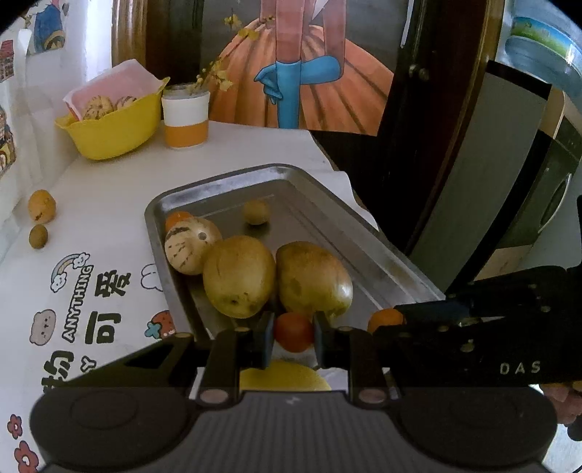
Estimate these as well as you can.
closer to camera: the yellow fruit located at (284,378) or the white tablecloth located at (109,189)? That's the yellow fruit.
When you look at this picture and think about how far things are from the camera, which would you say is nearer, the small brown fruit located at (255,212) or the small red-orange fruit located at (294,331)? The small red-orange fruit is closest.
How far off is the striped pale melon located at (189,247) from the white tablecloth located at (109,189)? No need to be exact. Best guess: 22 centimetres.
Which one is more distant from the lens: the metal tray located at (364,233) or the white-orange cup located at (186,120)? The white-orange cup is more distant.
